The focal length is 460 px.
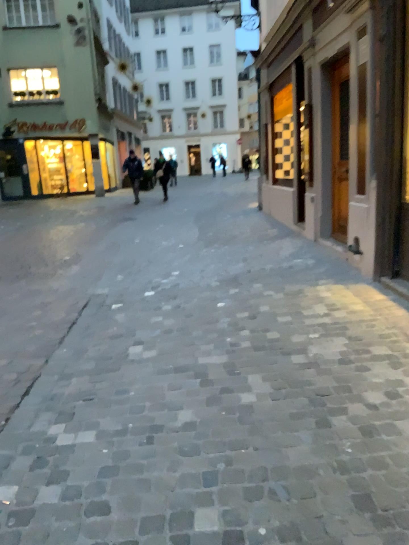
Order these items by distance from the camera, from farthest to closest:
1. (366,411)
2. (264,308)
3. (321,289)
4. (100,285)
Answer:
(100,285), (321,289), (264,308), (366,411)

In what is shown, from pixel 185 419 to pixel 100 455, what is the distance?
0.45m

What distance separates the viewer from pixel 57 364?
3078mm

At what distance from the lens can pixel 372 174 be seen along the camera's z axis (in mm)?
4281

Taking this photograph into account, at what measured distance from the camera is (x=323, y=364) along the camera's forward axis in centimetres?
275

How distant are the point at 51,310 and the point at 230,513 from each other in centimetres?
289

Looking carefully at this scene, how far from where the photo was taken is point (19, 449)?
2.18 meters

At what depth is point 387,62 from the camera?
12.9 feet

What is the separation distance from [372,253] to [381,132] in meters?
1.12

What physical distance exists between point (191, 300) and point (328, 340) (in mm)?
1472

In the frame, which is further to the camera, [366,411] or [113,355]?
[113,355]

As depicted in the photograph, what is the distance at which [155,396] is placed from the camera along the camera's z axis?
101 inches

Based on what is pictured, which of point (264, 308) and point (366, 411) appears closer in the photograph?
point (366, 411)

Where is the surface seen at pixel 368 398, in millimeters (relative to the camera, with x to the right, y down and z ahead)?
(847, 676, 2340)

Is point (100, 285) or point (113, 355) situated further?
point (100, 285)

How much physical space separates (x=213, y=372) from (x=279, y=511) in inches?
45.4

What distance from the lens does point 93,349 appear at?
3.28 m

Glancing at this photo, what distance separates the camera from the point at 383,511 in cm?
163

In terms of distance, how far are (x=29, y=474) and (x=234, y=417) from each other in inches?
38.2

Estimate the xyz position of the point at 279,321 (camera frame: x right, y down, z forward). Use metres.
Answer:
(0.58, 0.42, 3.49)

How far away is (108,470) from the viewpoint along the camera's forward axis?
6.46 feet

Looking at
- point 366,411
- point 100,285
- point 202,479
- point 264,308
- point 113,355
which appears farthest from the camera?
point 100,285

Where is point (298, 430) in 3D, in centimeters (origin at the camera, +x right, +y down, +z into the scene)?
(44, 76, 213)
